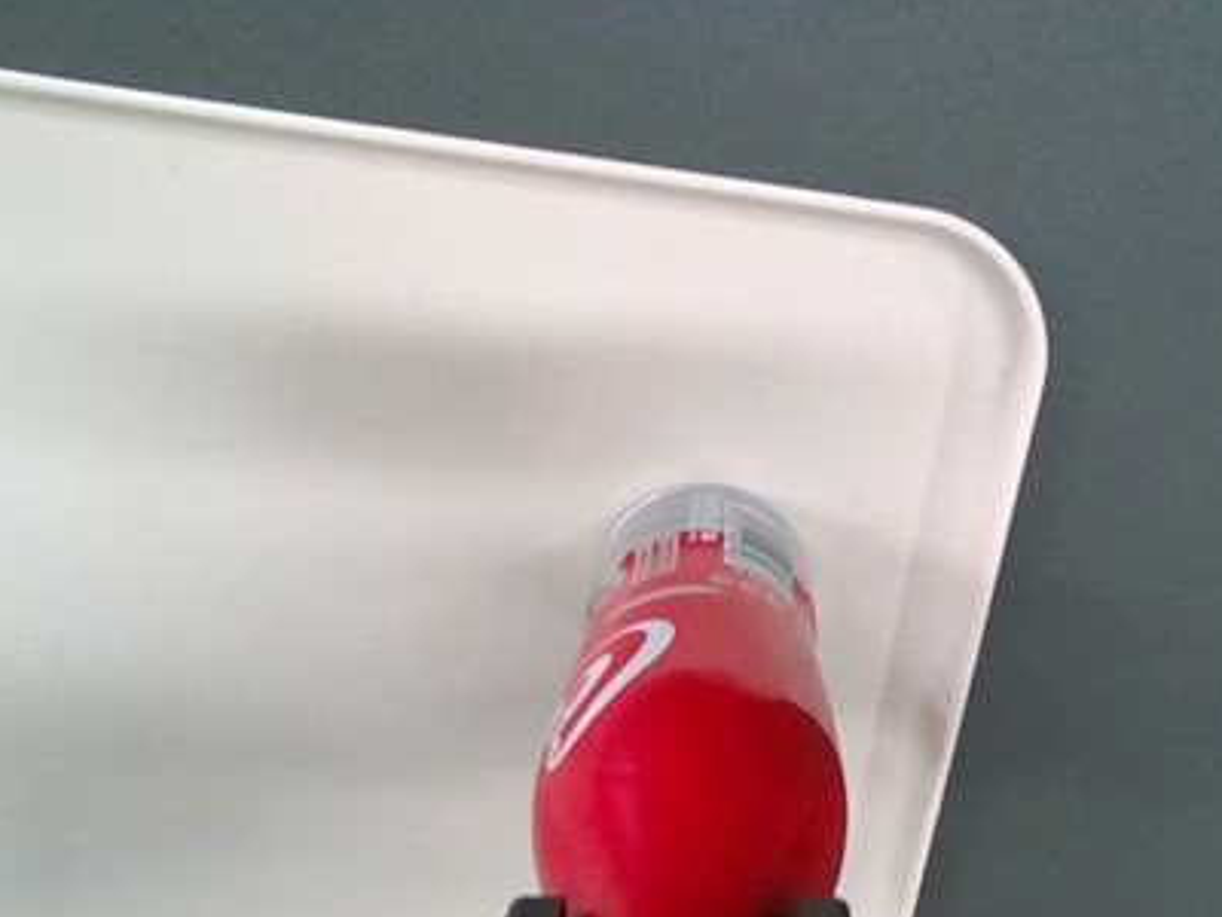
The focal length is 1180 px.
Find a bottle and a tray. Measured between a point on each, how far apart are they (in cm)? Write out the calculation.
Bottle: pixel (685, 787), depth ≈ 17.2 cm
Tray: pixel (197, 441), depth ≈ 27.6 cm
Gap in the image plane ≈ 13.4 cm
Depth gap = 27.6 − 17.2 = 10.4 cm
Straight-line distance = √(gap in the image plane² + depth gap²) = √(13.4² + 10.4²) = 17.0 cm
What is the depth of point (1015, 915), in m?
0.34
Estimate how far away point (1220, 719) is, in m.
0.32
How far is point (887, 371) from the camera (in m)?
0.28
